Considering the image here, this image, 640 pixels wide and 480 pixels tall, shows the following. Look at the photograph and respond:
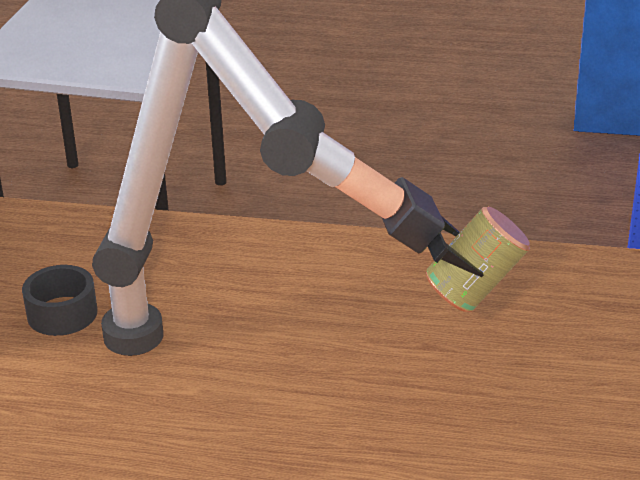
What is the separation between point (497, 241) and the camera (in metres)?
1.573

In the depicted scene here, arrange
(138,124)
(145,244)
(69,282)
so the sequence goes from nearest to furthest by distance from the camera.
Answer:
(138,124) → (145,244) → (69,282)

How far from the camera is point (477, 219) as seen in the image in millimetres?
1593

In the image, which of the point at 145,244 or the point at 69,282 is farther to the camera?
the point at 69,282

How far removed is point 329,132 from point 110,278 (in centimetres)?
180.2

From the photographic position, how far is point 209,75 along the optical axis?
121.63 inches

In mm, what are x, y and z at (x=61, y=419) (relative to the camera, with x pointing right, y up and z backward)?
(-316, -220, -1668)

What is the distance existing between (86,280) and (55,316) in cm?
6.8

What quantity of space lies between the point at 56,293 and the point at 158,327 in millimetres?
187

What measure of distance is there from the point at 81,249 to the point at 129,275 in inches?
11.65

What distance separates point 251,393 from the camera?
169.9 centimetres

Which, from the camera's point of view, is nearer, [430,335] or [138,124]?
[138,124]

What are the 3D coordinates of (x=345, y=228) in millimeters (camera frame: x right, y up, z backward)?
(37, 17, -1995)

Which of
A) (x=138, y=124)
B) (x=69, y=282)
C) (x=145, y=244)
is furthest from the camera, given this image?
(x=69, y=282)

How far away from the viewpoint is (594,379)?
170.7 cm

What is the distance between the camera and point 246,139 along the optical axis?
11.257ft

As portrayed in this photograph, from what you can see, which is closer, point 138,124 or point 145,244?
point 138,124

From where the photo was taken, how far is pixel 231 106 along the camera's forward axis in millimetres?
3573

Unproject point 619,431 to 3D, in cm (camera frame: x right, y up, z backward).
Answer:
(35.8, -22.9, -162.8)

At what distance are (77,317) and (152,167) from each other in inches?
11.56

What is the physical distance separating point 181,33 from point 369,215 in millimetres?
1681

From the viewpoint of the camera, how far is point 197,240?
197.8cm

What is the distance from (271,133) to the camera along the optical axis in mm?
1464
